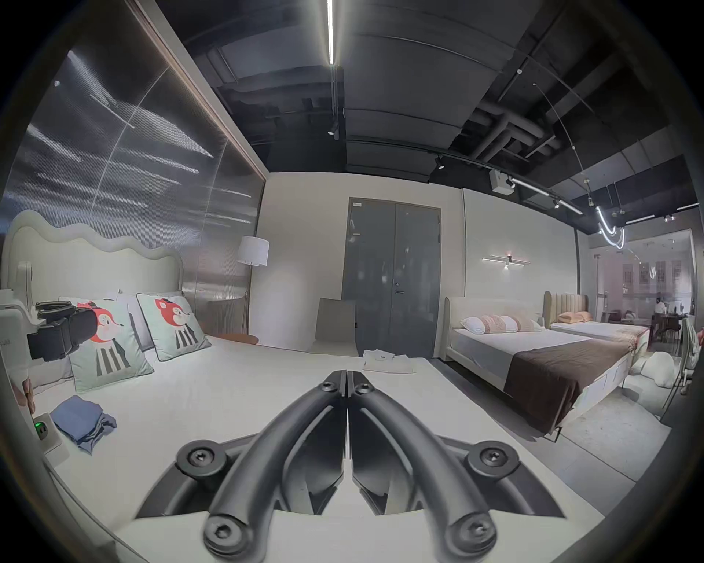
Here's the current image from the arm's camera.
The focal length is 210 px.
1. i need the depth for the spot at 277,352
124.0 cm
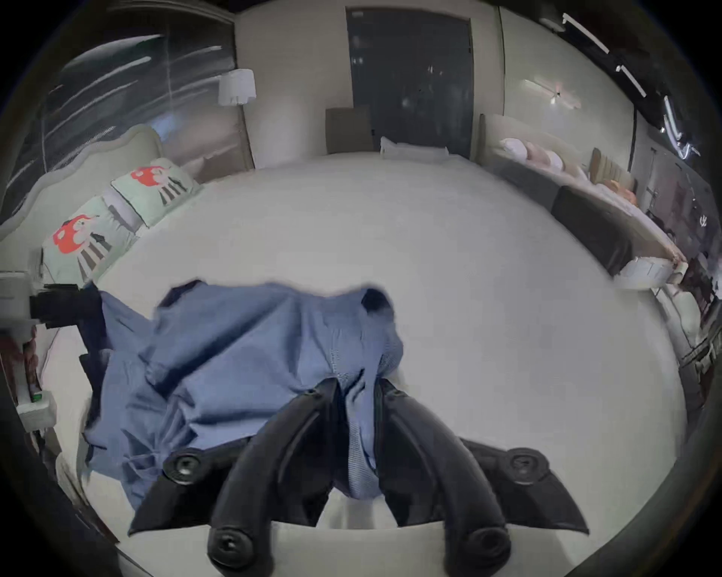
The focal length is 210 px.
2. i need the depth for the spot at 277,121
189.7 cm
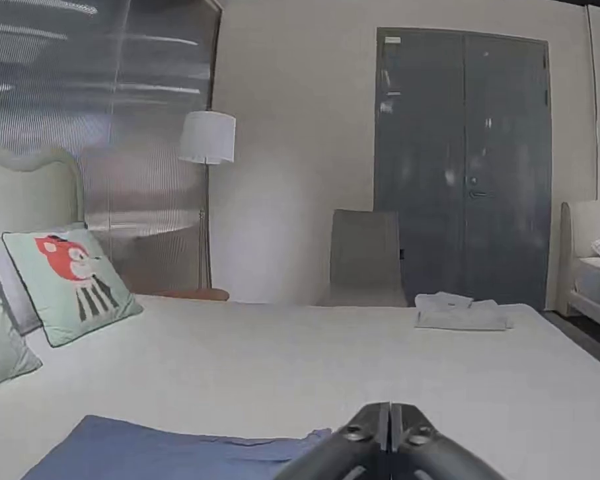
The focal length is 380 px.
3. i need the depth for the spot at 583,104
236.8 cm
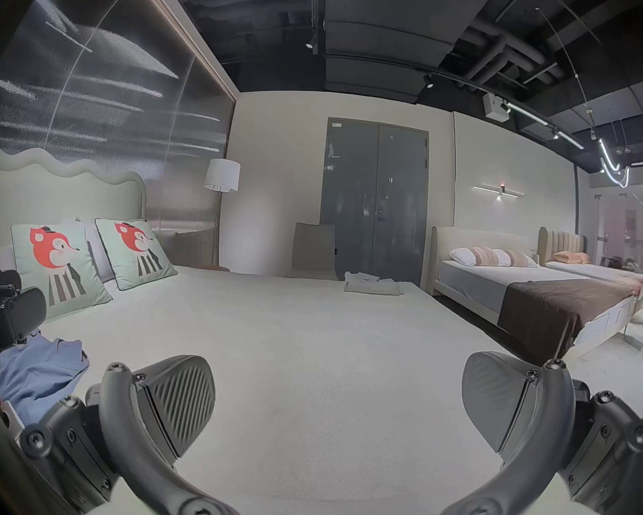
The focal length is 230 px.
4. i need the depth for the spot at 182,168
192.5 cm
